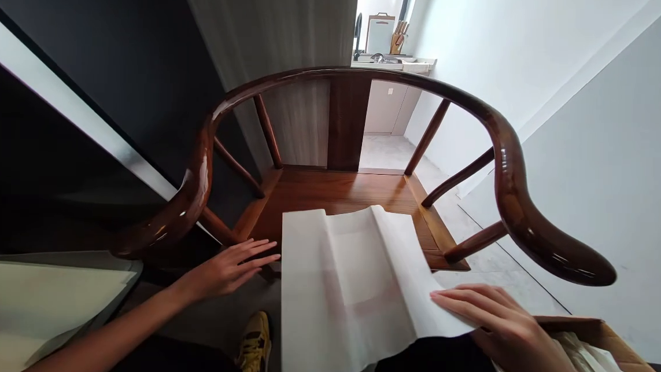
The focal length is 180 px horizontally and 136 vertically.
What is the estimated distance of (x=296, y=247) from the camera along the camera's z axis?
1.325ft

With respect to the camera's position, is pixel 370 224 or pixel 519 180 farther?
pixel 370 224

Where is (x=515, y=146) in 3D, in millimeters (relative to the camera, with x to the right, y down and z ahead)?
(350, -100, 347)

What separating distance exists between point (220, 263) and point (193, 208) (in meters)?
0.149

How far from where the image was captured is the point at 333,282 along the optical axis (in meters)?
0.352

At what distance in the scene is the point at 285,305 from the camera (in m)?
0.335

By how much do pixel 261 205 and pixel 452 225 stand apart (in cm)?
123.0

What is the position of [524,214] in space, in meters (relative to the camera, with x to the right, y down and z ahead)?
(0.280, 0.055, 0.268)

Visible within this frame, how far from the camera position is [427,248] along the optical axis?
455 millimetres

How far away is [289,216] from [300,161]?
0.435 metres

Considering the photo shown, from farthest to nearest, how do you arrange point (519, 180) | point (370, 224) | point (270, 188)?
point (270, 188)
point (370, 224)
point (519, 180)

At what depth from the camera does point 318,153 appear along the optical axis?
804 millimetres

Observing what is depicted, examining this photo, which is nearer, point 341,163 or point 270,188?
point 270,188

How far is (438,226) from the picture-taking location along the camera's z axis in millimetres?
516

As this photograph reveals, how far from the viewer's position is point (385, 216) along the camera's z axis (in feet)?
1.606

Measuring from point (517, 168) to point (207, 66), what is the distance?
2.441ft

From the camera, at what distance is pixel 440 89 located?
45.4 cm

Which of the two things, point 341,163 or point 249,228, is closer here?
point 249,228

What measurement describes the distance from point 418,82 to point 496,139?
28.4 centimetres

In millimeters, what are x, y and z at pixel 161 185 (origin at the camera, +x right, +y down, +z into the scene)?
(-339, -3, 364)

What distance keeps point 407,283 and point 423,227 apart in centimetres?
26.8

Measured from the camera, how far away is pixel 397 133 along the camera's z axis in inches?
85.50

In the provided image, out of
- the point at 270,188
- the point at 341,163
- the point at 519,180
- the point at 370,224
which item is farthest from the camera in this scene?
the point at 341,163
